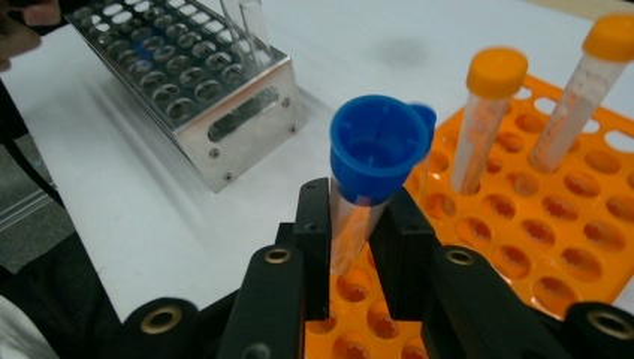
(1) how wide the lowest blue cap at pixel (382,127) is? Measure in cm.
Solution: 1.9 centimeters
